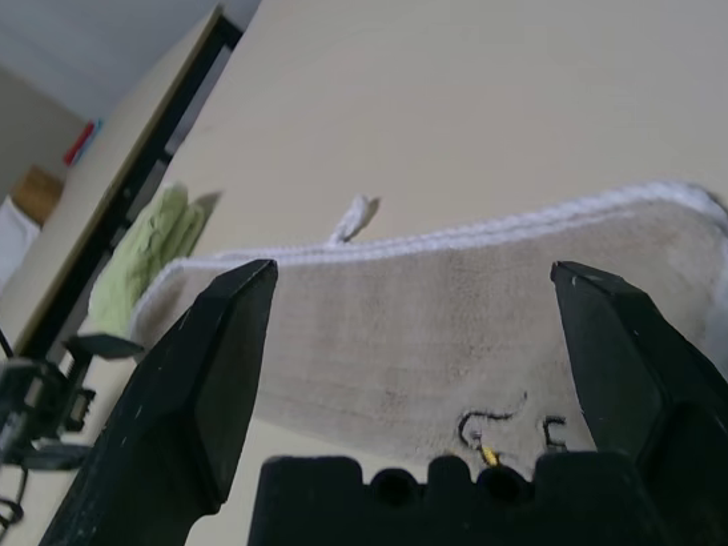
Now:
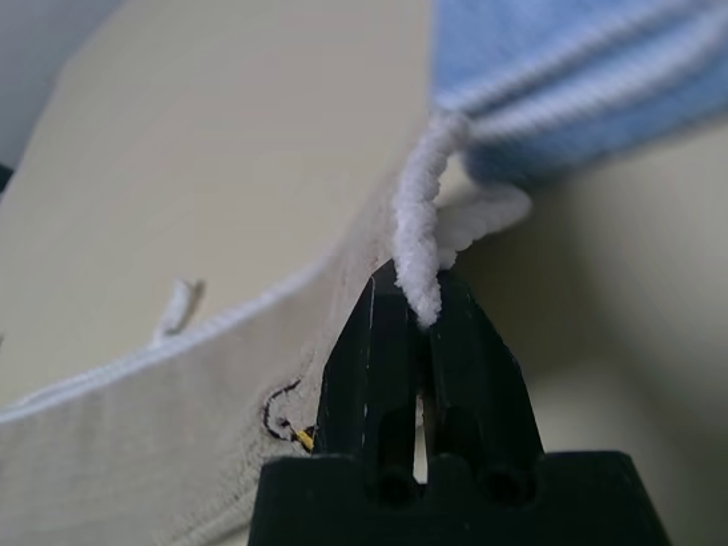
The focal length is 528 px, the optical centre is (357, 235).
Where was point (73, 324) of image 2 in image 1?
[270, 202]
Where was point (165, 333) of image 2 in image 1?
[339, 238]
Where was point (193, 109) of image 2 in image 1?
[404, 16]
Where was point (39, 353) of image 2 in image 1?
[241, 217]
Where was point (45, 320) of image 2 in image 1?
[249, 189]
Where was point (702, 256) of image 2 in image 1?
out of view
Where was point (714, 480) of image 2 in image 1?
out of view
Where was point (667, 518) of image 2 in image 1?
out of view
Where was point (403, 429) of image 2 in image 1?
on the gripper
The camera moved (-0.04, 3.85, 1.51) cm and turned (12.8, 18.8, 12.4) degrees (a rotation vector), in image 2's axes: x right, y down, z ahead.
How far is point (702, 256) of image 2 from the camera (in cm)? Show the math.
Same point in image 1: out of view, so can't triangulate
Depth by eye ~ 15.3 cm
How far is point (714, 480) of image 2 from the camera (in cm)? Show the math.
Same point in image 1: out of view, so can't triangulate
Depth by eye ~ 12.7 cm
